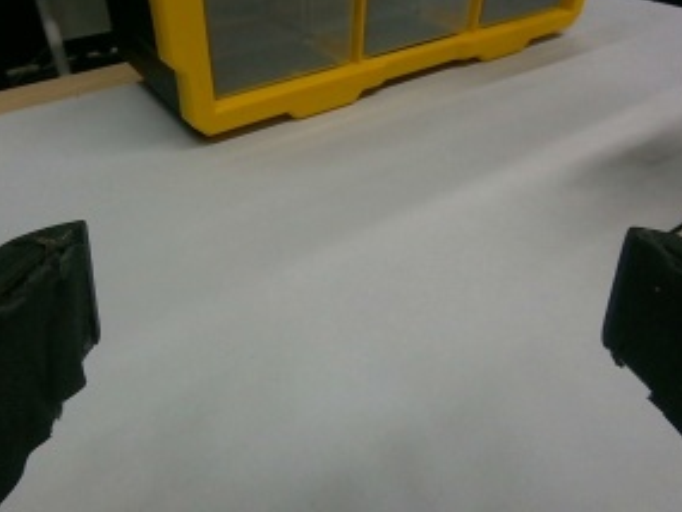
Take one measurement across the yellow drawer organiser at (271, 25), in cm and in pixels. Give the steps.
Physical span ≈ 37.4 cm
Edge pixels: (118, 35), (549, 35)
Span in pixels = 549 − 118 = 431 px
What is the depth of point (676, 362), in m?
0.075
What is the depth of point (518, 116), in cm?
36.9
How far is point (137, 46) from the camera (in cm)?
36.7
